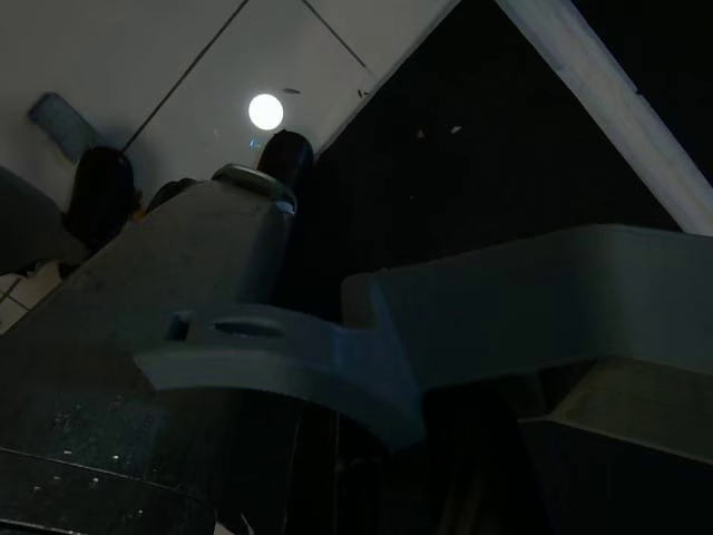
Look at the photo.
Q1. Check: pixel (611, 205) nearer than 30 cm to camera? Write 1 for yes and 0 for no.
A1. 0

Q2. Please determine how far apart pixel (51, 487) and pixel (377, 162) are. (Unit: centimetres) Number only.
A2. 56.2

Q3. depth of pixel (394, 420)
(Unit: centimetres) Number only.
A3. 6.8

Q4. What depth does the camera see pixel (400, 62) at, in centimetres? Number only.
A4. 58.1

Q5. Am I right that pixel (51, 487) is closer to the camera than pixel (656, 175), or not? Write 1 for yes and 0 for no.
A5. 1

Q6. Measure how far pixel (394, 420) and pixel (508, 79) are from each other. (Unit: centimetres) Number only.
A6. 59.5

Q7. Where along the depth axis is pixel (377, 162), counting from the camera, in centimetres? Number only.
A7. 61.2

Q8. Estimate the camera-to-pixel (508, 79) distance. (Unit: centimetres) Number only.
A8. 57.3

